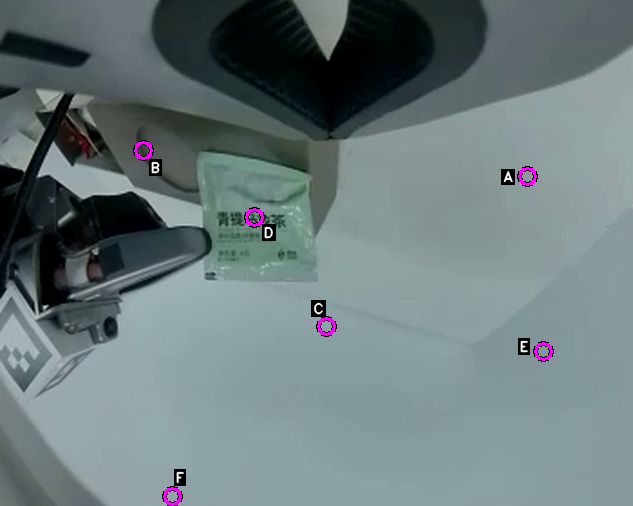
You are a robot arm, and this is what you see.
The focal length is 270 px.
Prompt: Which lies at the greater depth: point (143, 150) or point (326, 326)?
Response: point (326, 326)

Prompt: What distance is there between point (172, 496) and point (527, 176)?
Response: 66.5 cm

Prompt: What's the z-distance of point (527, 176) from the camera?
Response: 18.3 cm

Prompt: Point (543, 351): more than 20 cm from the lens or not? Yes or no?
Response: yes

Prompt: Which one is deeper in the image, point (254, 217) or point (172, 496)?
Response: point (172, 496)

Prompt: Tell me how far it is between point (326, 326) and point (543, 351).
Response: 43.9 cm

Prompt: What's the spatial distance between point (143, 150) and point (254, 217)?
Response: 16.0 cm

